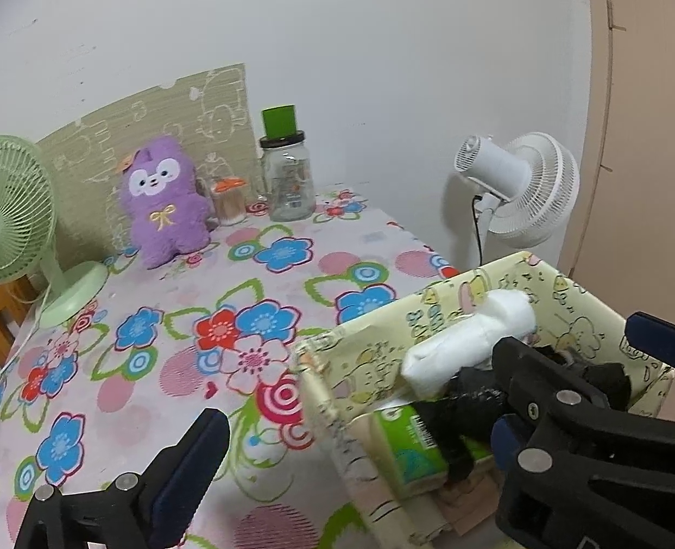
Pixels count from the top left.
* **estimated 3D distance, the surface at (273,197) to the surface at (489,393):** 0.448 m
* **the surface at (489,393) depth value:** 0.159 m
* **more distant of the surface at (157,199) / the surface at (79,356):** the surface at (157,199)
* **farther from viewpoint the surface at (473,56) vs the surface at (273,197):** the surface at (473,56)
